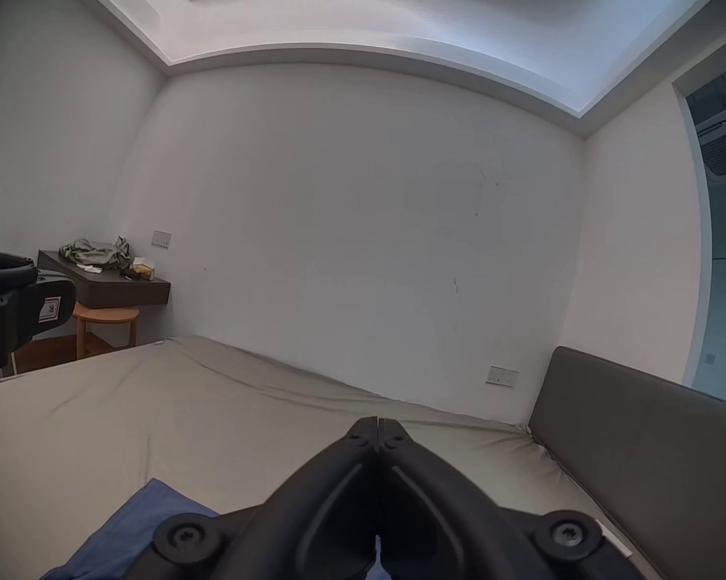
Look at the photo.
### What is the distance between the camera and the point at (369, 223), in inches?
54.2 in

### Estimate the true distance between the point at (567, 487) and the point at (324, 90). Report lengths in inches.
92.1 in

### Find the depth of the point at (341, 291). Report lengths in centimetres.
138.4 cm

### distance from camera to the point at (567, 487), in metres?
0.675 m

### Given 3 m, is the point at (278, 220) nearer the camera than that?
yes

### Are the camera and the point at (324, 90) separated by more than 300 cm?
no

